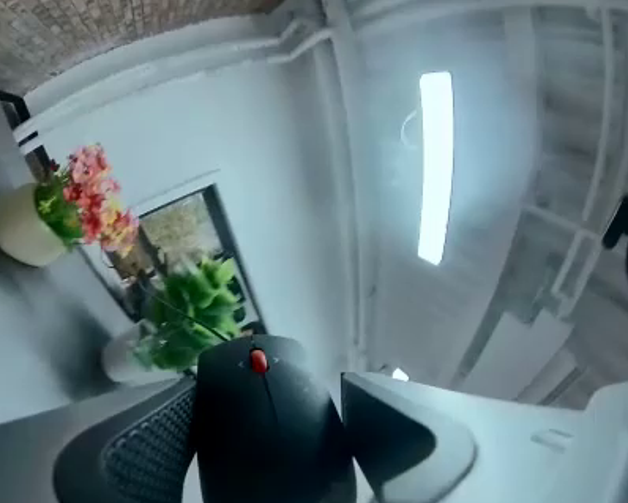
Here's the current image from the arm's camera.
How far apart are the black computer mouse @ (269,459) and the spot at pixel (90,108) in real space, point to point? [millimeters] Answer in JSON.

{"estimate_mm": 2254}

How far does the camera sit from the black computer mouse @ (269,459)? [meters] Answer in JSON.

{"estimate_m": 0.071}

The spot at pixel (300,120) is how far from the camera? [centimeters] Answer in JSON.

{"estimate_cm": 215.4}

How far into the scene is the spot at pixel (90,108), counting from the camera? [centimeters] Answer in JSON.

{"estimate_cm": 115.5}

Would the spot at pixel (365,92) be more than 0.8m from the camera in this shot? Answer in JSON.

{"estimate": true}

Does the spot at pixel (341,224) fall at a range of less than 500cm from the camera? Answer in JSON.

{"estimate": true}

